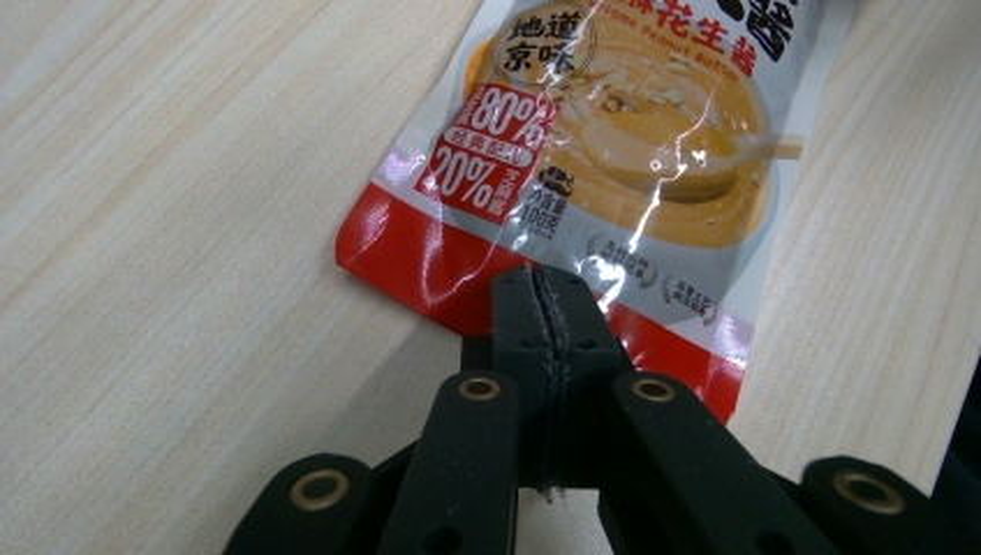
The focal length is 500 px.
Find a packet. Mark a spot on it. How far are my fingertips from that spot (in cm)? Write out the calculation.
Where the fingertips would meet: pixel (533, 311), depth: about 11.4 cm
Packet: pixel (593, 156), depth: about 11.2 cm
Forward = object depth - fingertip depth = 11.2 - 11.4 = -0.2 cm
Right of the fingertips: about 1.3 cm
Down from the fingertips: about -3.5 cm
Total distance = sqrt(forward^2 + right^2 + down^2) = sqrt((-0.2)^2 + 1.3^2 + (-3.5)^2) = 3.7 cm
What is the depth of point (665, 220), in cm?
11.4
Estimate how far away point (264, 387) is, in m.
0.106
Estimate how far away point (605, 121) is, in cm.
11.3
